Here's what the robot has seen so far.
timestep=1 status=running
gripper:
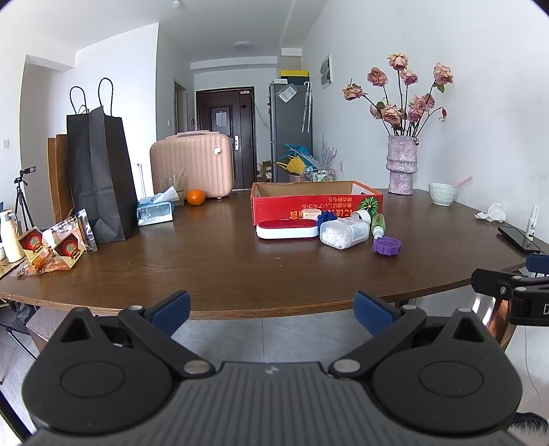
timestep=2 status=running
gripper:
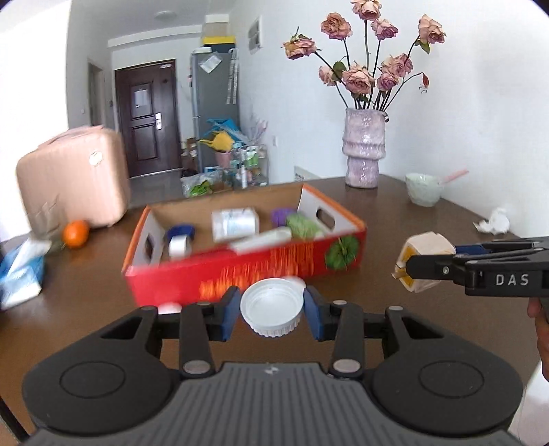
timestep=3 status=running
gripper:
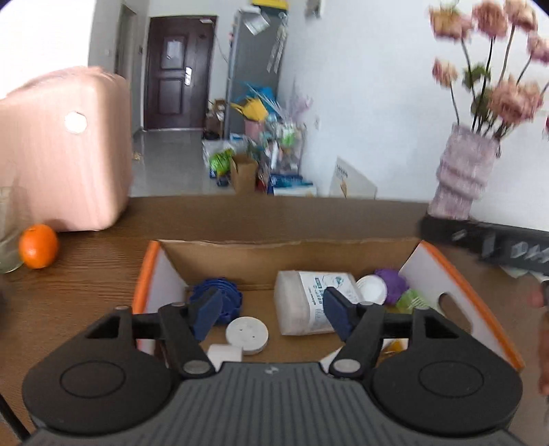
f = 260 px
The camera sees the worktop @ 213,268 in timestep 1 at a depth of forty-one centimetres.
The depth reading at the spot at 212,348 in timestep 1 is one hundred sixteen centimetres.
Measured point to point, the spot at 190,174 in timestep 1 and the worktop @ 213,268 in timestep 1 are fifty-five centimetres apart.
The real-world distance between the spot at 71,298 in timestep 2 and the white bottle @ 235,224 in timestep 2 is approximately thirty-one centimetres.
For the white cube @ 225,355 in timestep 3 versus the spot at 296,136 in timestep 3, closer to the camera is the white cube @ 225,355 in timestep 3.
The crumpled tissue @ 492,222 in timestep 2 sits forty-four centimetres from the camera.
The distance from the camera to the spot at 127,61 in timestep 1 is two hundred twenty-nine centimetres.
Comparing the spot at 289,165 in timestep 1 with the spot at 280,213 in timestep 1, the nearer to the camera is the spot at 280,213 in timestep 1.
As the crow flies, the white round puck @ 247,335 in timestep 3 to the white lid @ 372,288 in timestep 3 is fourteen centimetres.
